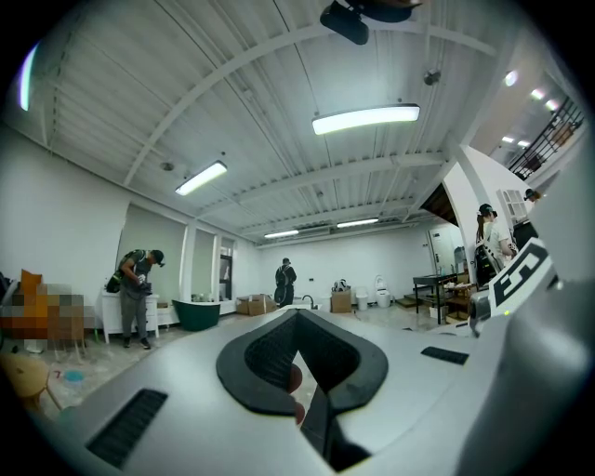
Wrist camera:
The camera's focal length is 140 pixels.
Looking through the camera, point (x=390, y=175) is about 235 cm away.
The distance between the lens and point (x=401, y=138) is 152 cm.
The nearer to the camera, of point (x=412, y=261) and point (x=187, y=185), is point (x=187, y=185).
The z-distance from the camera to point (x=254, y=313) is 404 cm.
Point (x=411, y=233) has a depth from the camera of 420 cm.
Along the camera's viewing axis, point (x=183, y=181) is 217 cm out.
